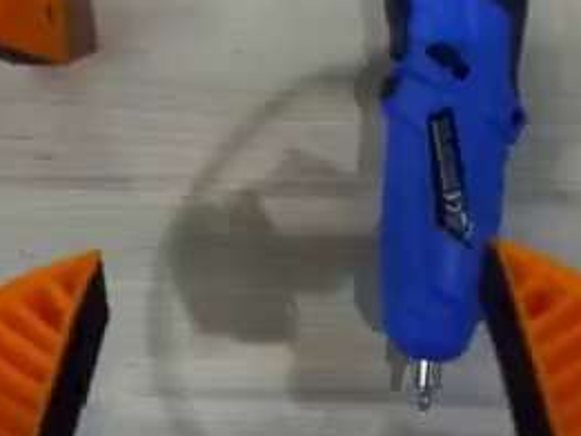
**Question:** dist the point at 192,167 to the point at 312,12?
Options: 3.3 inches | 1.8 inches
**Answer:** 3.3 inches

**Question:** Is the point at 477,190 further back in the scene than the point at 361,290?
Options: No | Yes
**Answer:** No

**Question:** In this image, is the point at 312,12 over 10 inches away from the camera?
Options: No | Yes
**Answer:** Yes

